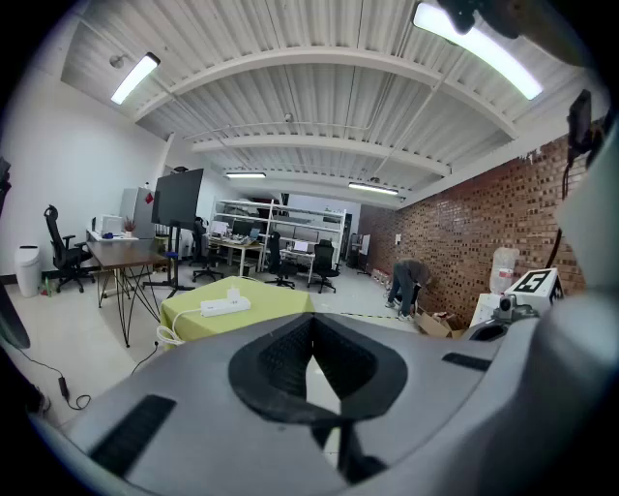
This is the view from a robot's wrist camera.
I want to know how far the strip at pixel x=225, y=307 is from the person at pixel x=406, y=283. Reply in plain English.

roughly 2.55 m

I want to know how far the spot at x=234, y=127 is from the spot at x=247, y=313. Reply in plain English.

roughly 3.00 m

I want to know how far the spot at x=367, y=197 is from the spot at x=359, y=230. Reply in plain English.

roughly 2.47 m

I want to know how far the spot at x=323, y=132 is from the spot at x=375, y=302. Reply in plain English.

roughly 3.37 m

